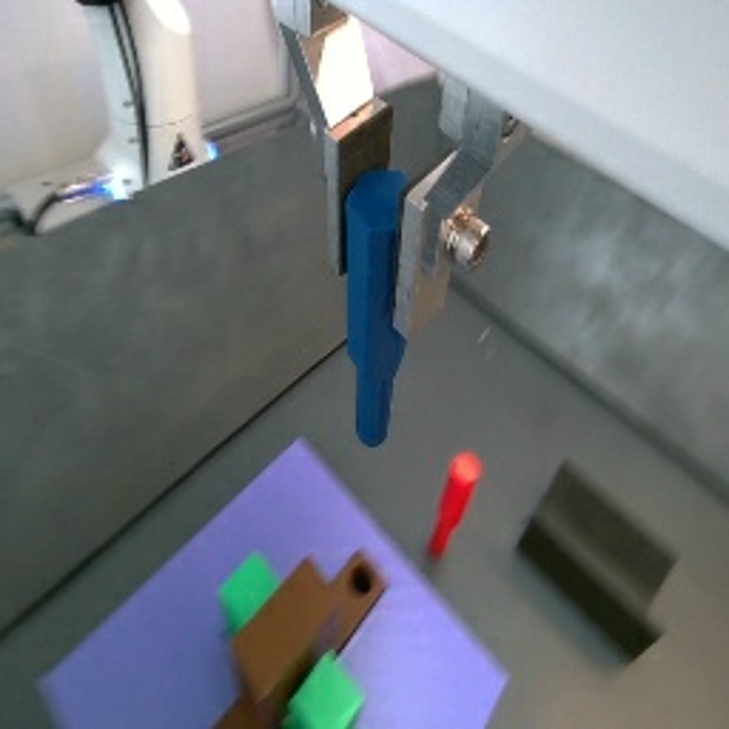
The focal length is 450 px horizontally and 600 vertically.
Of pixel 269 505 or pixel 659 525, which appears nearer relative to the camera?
pixel 269 505

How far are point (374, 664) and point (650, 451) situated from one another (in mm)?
420

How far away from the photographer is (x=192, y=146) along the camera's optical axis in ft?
1.929

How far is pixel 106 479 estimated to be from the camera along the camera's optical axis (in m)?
0.399

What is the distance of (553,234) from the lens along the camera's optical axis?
0.624 m

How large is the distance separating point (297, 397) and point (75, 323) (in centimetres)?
23.1

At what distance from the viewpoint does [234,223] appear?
48.7 cm

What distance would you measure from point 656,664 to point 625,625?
0.162 ft

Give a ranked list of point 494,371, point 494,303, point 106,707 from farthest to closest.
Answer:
point 494,303, point 494,371, point 106,707

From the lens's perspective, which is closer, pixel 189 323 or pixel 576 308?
pixel 189 323

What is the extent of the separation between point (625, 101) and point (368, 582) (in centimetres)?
33.1

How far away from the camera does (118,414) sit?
40.7cm

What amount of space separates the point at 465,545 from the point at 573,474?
13.0cm

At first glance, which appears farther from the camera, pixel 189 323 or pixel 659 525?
pixel 659 525

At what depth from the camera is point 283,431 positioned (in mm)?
496

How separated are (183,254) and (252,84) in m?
0.707

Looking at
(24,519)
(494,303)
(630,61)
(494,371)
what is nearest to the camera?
(630,61)

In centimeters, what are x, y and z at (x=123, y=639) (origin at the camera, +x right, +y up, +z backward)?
(-16.4, -14.4, -31.1)

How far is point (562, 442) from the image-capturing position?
53.3 cm

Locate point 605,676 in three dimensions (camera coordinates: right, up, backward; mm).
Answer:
(220, -204, -389)

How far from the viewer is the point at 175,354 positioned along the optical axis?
1.449ft

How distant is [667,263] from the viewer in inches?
22.14

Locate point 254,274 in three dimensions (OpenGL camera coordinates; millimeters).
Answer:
(-113, 78, -500)
